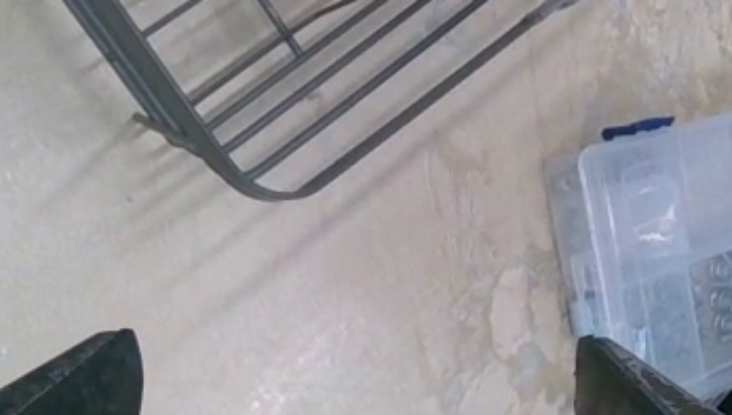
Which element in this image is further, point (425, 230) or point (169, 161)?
point (425, 230)

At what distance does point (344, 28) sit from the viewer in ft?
1.297

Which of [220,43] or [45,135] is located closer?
[45,135]

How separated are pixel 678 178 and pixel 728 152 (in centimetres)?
3.8

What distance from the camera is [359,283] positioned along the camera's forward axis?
0.396 meters

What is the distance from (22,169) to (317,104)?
0.122 metres

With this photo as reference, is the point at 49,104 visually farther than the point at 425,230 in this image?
No

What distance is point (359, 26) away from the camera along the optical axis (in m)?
0.398

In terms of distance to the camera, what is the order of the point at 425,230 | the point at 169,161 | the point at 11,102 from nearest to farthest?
the point at 11,102 < the point at 169,161 < the point at 425,230

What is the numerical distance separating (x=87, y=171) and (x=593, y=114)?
0.255 meters

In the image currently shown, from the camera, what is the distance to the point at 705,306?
44.9 centimetres

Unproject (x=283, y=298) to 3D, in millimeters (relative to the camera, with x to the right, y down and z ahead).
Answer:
(-34, 37, 378)

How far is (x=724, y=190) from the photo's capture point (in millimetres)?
454

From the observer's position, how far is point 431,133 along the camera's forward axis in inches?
16.37

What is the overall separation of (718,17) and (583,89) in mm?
115

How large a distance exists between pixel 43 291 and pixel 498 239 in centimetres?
20.7

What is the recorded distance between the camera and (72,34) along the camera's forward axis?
0.339m

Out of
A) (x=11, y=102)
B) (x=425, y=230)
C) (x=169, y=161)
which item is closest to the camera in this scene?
(x=11, y=102)

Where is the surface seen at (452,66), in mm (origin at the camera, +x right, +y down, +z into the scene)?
(40, -66, 423)

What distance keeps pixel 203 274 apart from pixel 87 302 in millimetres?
45

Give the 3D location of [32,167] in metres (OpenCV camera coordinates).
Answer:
(-0.120, -0.015, 0.332)

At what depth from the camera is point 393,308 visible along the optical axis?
40.4 centimetres

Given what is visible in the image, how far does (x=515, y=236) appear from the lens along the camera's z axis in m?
0.438
